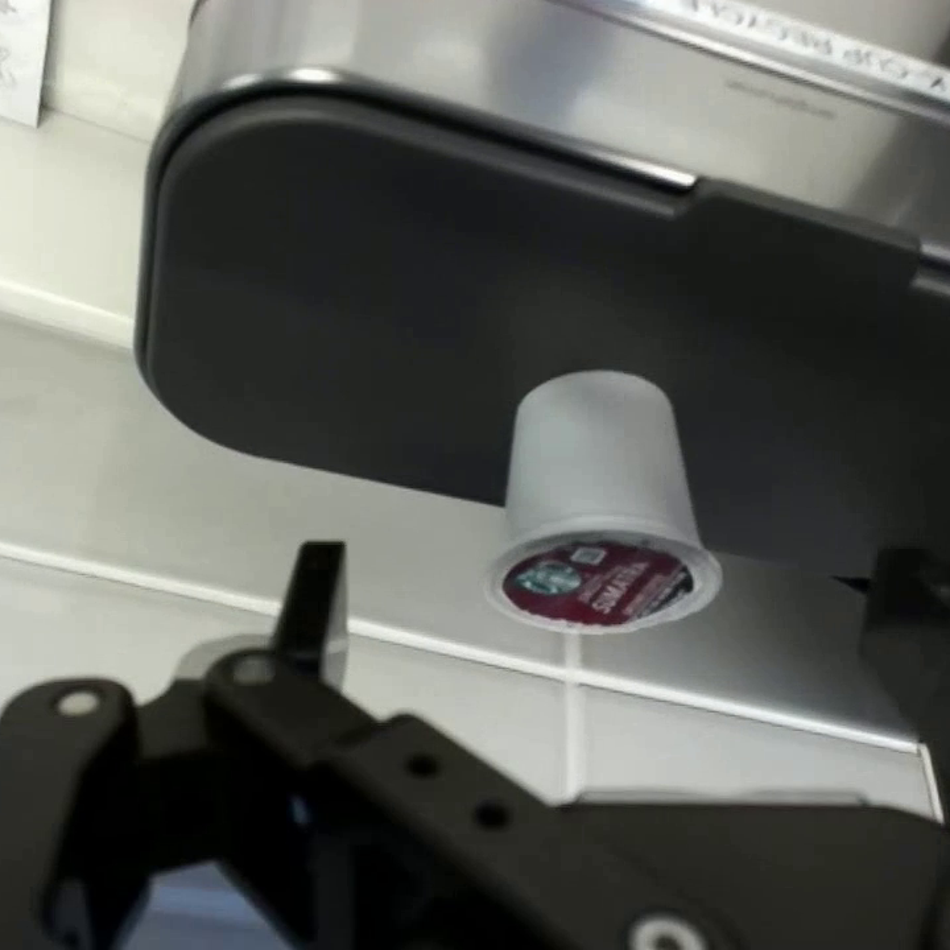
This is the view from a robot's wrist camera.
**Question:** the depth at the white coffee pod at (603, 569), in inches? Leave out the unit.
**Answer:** 8.1

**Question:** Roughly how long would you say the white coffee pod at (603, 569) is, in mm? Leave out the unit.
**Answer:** 61

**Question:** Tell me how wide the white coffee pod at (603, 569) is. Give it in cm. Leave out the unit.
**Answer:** 4.0

